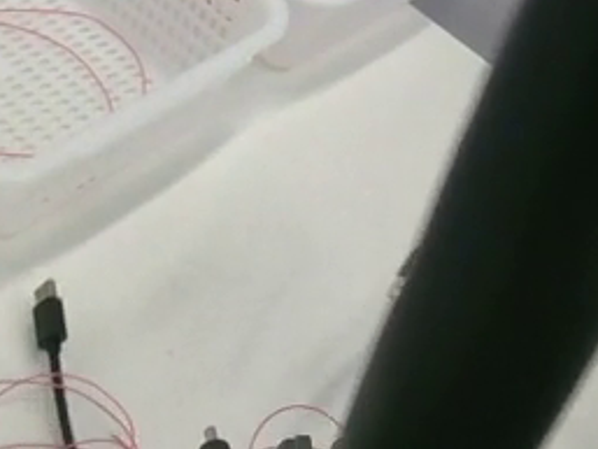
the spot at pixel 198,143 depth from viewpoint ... 68.2 centimetres
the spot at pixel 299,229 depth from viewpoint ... 65.4 centimetres
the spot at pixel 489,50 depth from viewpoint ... 89.0 centimetres
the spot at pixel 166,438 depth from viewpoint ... 52.9 centimetres
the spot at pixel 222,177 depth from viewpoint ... 66.6 centimetres
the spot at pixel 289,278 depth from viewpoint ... 62.4 centimetres
